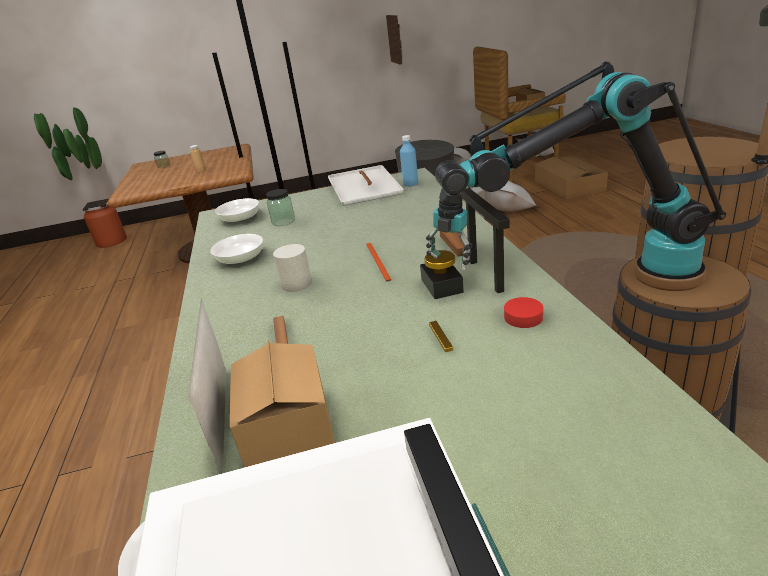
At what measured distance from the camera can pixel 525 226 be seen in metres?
3.899

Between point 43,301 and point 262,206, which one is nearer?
point 262,206

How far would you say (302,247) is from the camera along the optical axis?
1.672 meters

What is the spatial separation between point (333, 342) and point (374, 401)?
0.271m

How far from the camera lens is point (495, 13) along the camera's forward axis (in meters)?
4.931

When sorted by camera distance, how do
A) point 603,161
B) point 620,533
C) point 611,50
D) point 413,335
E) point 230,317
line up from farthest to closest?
point 611,50
point 603,161
point 230,317
point 413,335
point 620,533

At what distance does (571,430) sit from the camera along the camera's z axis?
3.421 ft

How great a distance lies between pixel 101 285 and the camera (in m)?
3.917

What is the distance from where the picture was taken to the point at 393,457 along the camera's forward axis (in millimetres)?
622

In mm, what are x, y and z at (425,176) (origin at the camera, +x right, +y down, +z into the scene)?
(196, -527, 2507)

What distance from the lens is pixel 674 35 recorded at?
5443mm

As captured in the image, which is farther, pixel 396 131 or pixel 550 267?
pixel 396 131

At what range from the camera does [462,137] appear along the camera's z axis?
5.404 m

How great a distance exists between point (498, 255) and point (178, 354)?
917 mm

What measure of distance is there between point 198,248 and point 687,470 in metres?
1.774

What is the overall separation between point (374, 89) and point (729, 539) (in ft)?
15.679

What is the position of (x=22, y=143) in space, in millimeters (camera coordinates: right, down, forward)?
(-3069, -1227, 4504)

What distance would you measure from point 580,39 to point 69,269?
5.113 m

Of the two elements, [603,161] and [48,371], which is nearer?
[48,371]

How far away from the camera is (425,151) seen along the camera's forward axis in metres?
4.647

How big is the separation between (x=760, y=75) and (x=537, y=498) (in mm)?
5584

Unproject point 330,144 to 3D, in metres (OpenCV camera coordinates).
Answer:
(-0.516, -1.385, 5.121)

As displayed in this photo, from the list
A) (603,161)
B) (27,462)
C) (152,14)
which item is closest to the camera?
(27,462)
